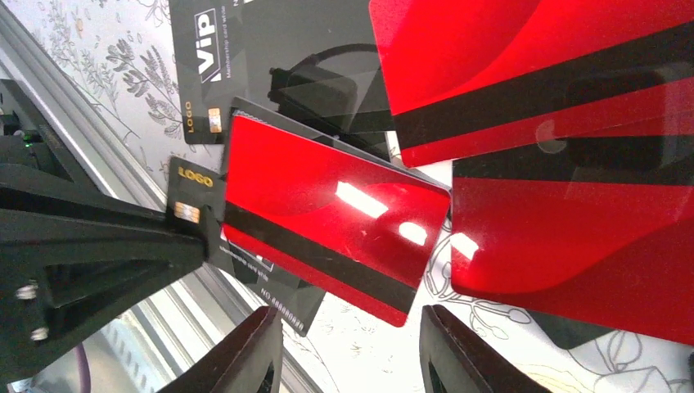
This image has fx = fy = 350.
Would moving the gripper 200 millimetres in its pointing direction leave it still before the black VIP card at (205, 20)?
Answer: no
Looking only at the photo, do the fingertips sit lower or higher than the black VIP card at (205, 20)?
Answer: lower
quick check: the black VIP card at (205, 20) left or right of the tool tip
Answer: left
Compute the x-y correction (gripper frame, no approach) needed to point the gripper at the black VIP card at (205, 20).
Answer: 68 millimetres left, then 77 millimetres up
